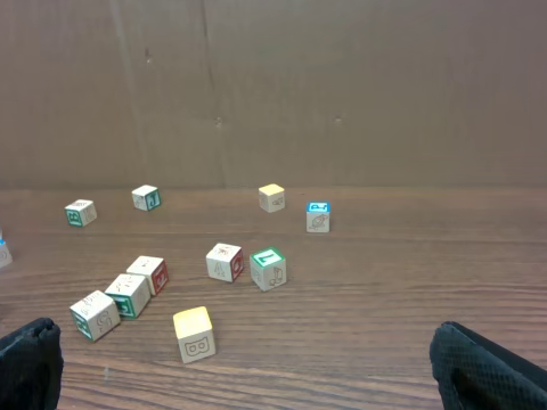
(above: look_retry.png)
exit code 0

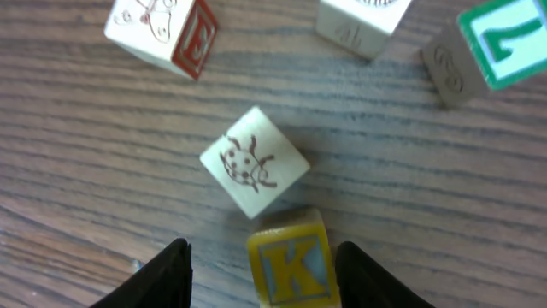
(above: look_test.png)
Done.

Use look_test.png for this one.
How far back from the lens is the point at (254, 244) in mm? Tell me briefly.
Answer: Maybe 100 millimeters.
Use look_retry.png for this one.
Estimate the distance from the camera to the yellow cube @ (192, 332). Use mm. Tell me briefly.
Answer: Around 304 millimeters.
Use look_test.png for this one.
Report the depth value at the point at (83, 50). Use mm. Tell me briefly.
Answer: Maybe 143 millimeters.
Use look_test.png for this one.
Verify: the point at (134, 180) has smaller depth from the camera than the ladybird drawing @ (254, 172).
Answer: No
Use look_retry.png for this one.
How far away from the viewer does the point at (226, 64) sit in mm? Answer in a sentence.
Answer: It's 558 millimeters away.
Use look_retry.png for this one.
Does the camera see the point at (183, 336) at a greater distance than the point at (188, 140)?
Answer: No
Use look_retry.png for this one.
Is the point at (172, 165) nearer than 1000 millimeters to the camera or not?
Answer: Yes
